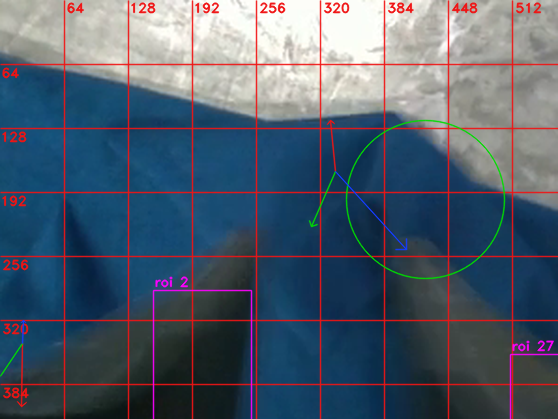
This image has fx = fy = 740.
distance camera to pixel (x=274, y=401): 20.0cm
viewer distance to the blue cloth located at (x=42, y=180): 20.2cm
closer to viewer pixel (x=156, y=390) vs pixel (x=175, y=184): Pixel (x=156, y=390)
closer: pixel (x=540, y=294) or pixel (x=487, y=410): Pixel (x=487, y=410)
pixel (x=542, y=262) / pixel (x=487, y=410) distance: 12.8cm
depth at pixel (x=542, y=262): 18.2cm
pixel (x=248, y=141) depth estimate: 18.8cm
